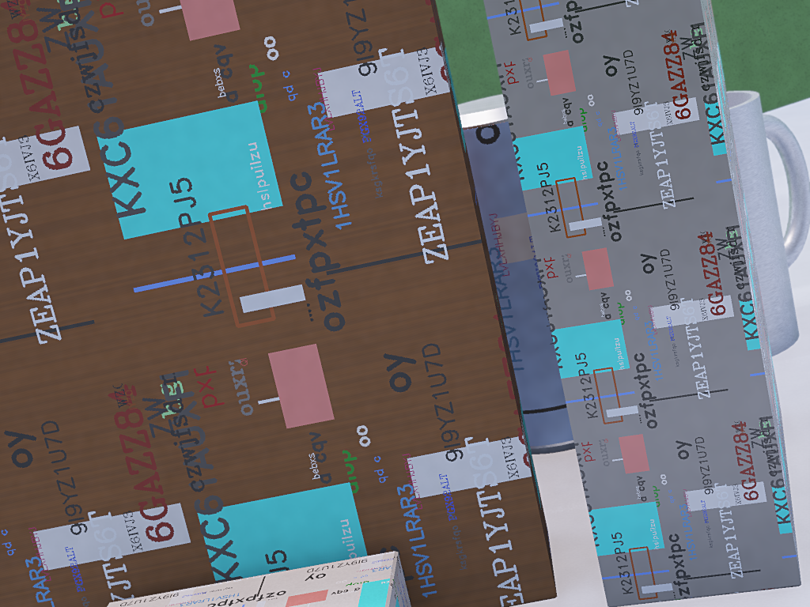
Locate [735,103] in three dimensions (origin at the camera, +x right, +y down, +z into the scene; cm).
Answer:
(14.4, -8.7, 66.1)

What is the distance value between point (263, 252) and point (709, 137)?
0.425ft

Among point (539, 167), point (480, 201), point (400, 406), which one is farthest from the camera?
point (480, 201)

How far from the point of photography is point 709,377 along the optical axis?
16.50 inches

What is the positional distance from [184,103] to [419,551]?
0.491 ft

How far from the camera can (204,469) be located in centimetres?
45.2

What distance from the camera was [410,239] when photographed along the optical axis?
43.3cm

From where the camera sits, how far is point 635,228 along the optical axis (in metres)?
0.412

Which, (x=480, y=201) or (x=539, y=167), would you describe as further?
(x=480, y=201)

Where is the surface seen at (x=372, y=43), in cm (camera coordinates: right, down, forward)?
(-0.9, -7.2, 42.1)

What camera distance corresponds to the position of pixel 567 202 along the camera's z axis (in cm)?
41.4

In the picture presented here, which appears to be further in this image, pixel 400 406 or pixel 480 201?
pixel 480 201

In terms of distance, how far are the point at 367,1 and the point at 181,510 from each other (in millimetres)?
161

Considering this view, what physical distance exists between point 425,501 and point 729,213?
4.90 inches

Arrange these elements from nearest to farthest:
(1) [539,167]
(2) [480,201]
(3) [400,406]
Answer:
(1) [539,167] → (3) [400,406] → (2) [480,201]

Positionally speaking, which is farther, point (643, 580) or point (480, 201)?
point (480, 201)

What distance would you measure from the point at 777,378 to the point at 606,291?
0.709ft

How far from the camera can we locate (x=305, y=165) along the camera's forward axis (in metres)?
0.429

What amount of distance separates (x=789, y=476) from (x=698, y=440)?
0.327 feet

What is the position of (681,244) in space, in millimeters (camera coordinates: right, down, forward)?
(75, -16, 411)

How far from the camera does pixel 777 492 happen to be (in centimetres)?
42.4

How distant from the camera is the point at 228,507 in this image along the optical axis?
455 mm

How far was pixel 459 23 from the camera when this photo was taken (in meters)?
4.042
